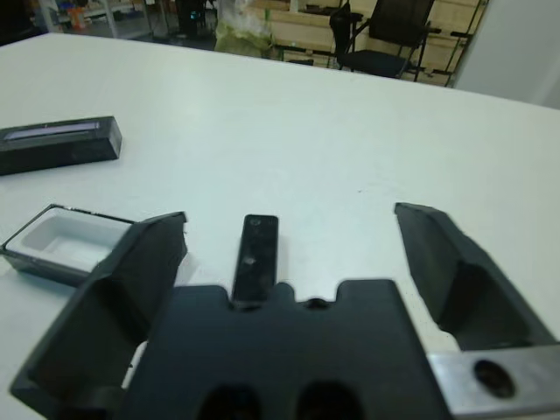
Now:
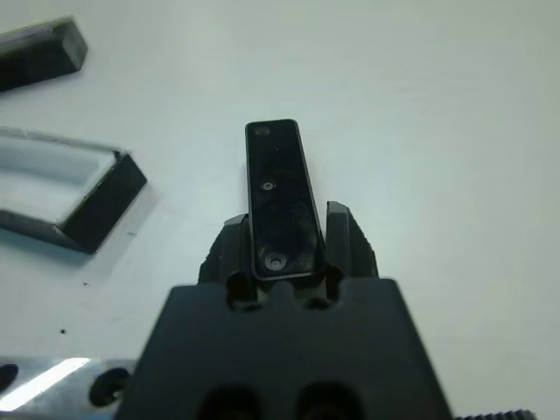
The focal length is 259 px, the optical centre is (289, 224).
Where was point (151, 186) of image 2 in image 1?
[191, 256]
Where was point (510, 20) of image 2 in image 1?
[434, 141]
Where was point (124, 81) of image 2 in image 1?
[159, 171]
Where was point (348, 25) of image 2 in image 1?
[324, 141]
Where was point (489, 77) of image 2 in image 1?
[419, 185]
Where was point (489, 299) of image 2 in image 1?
[424, 337]
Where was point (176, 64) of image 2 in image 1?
[199, 161]
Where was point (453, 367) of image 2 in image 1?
hidden
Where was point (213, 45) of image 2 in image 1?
[227, 148]
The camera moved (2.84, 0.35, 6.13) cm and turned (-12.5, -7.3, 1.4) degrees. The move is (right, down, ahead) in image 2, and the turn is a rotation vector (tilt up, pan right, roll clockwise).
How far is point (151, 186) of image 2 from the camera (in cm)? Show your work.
Match in image 1: (191, 256)
Lens distortion: small
With the camera's turn undone = (191, 256) rotated by (12.5, 7.3, -1.4) degrees = (228, 201)
Disparity in x = 228 − 151 = 77 px
Pixels from centre = 228 − 289 = -61 px
Depth = (focal length × move right − pixels from centre × move ahead) ÷ disparity = (259 × 2.84 − (-61) × 6.13) ÷ 77 = (735.56 − (-373.93)) ÷ 77 = 1109.49 ÷ 77 = 14.4 cm
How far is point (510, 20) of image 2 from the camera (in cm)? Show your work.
Match in image 1: (434, 141)
Lens distortion: too large to triangulate
Depth ≈ 24.1 cm
